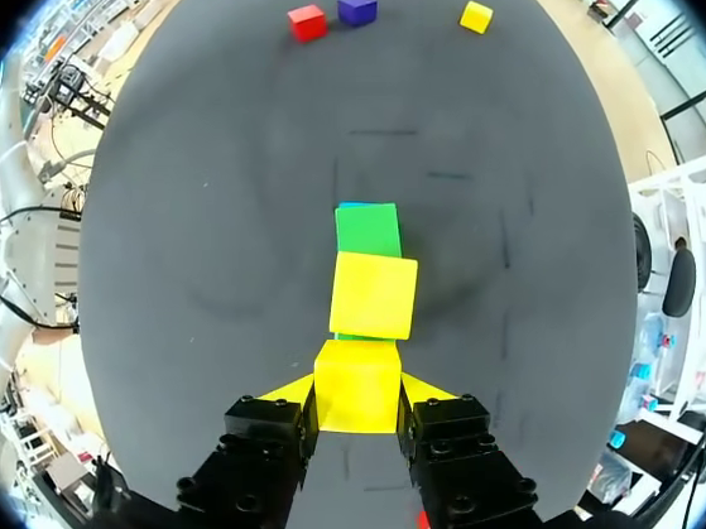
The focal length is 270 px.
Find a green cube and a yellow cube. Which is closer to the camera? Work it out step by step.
Green cube: pixel (365, 226), depth ~ 12.7 cm
Yellow cube: pixel (374, 285), depth ~ 9.7 cm
Depths: 9.7 < 12.7
Answer: yellow cube
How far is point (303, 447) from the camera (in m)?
0.071
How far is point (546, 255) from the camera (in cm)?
18.6
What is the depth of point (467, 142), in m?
0.185
